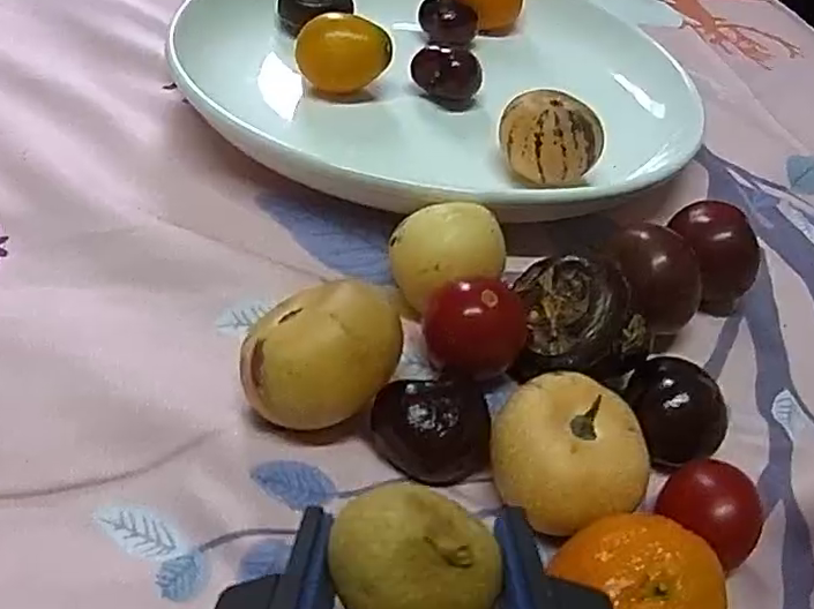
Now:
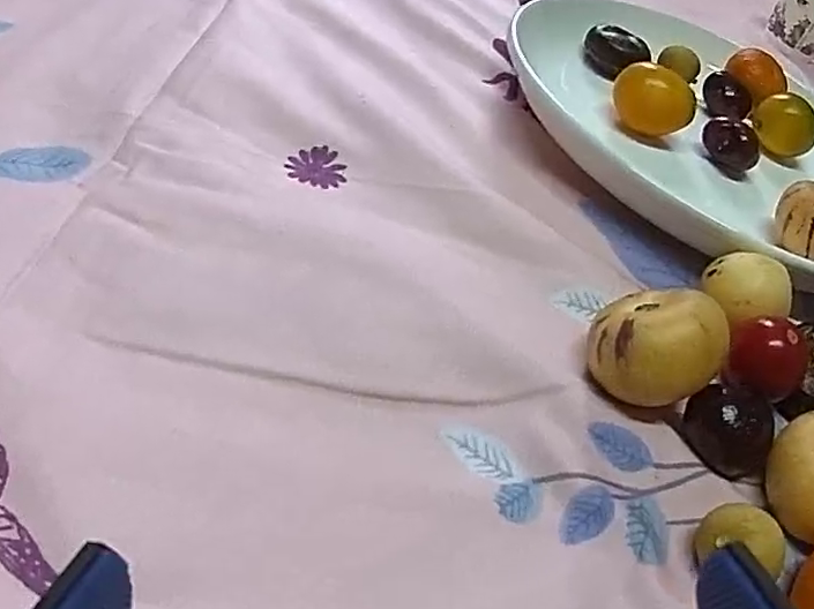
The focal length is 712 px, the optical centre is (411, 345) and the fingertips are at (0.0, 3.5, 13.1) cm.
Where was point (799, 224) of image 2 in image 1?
[522, 145]
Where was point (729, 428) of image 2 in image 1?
[416, 432]
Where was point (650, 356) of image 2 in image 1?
[285, 378]
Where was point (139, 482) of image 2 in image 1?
out of view
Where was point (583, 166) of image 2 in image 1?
[253, 156]
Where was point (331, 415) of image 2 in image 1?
out of view
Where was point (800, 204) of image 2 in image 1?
[519, 122]
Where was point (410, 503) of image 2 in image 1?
[65, 605]
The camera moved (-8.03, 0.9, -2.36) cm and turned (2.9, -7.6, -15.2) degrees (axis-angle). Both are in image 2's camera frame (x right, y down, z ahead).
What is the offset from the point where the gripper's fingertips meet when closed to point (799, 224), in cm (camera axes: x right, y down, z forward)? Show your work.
Same point in image 1: (522, 145)
Lens distortion: too large to triangulate
Depth ~ 28.5 cm
Right of the camera ~ 17.6 cm
Down from the camera ~ -5.5 cm
From the fingertips = (right, down, depth) - fingertips = (17.6, -5.5, 28.5) - (0.0, 3.5, 13.1) = (17.6, -9.0, 15.4) cm
Between the fingers? no
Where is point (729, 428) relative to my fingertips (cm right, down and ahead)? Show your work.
Same point in image 1: (416, 432)
Lens distortion: too large to triangulate
Depth ~ 20.5 cm
Right of the camera ~ 9.9 cm
Down from the camera ~ 2.6 cm
From the fingertips = (right, down, depth) - fingertips = (9.9, 2.6, 20.5) - (0.0, 3.5, 13.1) = (9.9, -0.9, 7.4) cm
Between the fingers? no
